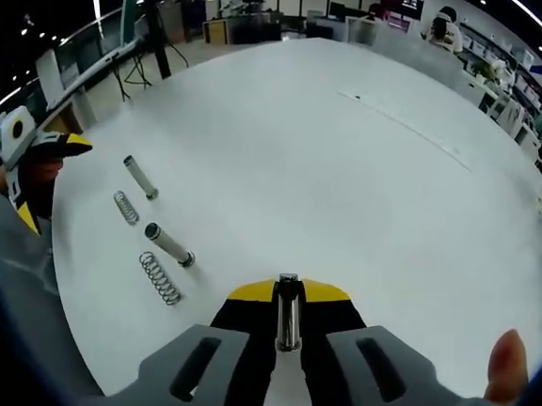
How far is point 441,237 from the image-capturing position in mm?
157

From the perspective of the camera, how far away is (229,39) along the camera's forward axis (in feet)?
11.921

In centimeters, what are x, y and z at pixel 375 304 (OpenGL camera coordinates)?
(8.4, -8.4, -13.1)

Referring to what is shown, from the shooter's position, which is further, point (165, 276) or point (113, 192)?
point (113, 192)

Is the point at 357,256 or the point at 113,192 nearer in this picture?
the point at 357,256

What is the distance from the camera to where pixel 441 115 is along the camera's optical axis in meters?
0.320

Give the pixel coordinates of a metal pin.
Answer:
(287, 323)

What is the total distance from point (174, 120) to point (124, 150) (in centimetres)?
10.3

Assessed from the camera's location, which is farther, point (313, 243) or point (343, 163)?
point (343, 163)

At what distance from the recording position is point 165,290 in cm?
14.5

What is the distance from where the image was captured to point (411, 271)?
0.469 feet

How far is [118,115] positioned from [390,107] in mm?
626

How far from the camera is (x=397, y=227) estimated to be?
16.9 cm

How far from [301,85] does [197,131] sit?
0.762 ft

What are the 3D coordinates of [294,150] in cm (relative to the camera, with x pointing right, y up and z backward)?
(2.9, 6.3, -23.6)

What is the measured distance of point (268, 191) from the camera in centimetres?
20.2

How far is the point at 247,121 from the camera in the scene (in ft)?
0.907

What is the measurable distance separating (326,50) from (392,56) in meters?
0.428
